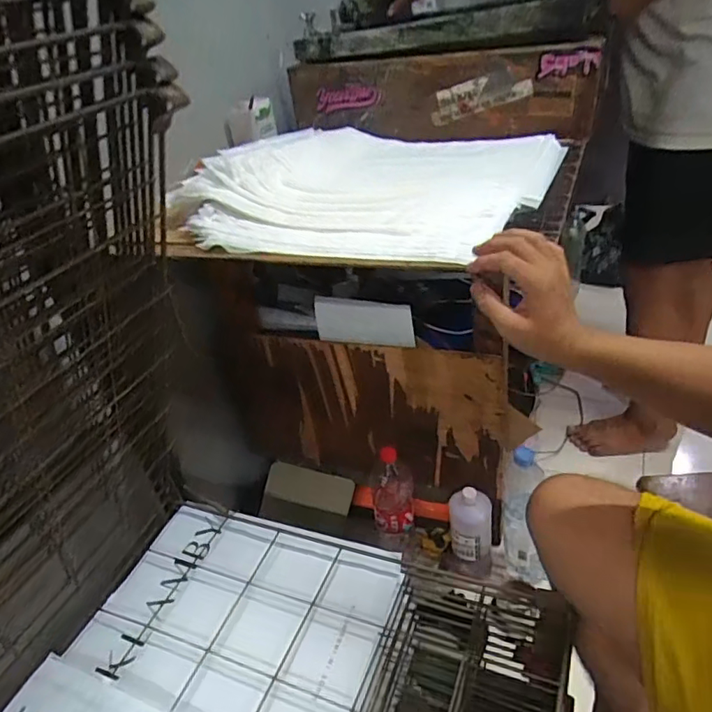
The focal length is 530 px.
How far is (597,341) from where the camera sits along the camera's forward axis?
1.595ft

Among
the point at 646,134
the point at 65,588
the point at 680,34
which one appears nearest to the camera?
the point at 65,588

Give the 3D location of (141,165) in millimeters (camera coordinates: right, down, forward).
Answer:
(-208, -185, 518)

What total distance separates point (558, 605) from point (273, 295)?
31.51 inches

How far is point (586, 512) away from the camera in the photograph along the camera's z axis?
0.57m

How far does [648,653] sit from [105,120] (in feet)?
2.32

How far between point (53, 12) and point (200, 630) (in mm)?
718

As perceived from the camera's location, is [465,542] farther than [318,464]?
No

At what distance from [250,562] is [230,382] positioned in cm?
41.4

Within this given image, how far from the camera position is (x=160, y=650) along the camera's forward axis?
70.9cm

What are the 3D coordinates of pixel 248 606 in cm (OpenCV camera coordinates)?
(-14.8, 34.7, 74.0)

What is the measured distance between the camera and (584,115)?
100.6 cm

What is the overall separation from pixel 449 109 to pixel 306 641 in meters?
0.91

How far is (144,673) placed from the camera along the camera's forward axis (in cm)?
68.5

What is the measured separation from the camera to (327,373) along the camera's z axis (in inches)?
41.13

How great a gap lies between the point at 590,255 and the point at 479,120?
99.4cm

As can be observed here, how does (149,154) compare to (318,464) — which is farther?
(318,464)

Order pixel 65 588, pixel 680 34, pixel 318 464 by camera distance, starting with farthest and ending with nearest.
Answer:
pixel 318 464
pixel 680 34
pixel 65 588

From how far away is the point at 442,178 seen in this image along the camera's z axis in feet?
2.87

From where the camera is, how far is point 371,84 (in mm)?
1098

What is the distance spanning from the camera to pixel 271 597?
0.75 m

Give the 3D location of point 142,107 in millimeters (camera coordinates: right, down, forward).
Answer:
(-190, -221, 475)

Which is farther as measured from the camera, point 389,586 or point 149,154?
point 389,586
